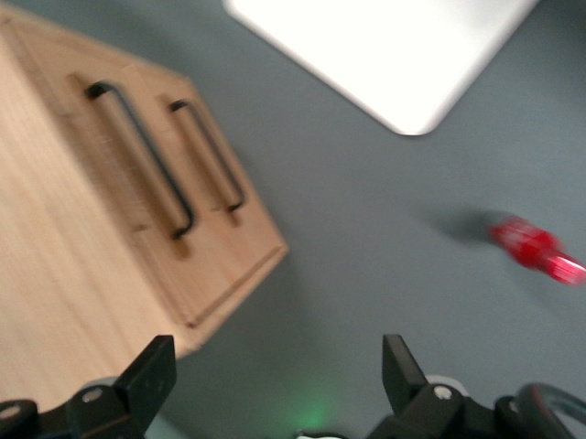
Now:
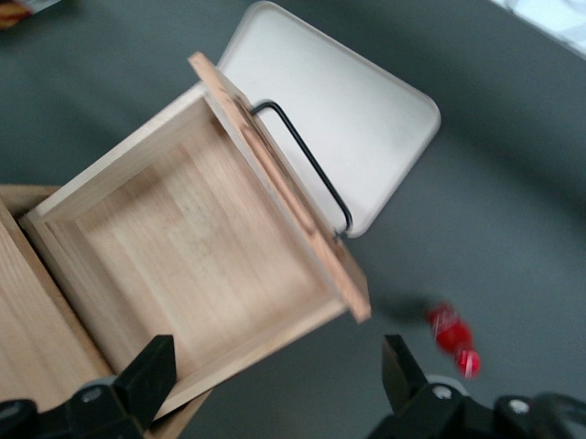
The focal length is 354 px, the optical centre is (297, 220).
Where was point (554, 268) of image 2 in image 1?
out of view
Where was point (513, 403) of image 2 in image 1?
on the gripper
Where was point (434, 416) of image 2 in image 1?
on the gripper
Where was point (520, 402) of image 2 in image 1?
on the gripper
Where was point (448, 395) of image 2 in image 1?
on the gripper
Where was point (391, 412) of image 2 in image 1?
on the gripper
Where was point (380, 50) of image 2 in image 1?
out of view
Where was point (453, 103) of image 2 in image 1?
out of view
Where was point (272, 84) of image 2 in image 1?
out of view
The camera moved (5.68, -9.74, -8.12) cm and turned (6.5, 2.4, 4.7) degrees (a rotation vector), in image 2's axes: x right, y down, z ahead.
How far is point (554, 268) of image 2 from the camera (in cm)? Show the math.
Match in image 1: out of view, so can't triangulate
Estimated depth ~ 57.4 cm
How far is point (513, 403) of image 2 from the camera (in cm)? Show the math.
Match in image 1: it moves with the camera, so can't triangulate
Estimated depth ~ 8.9 cm
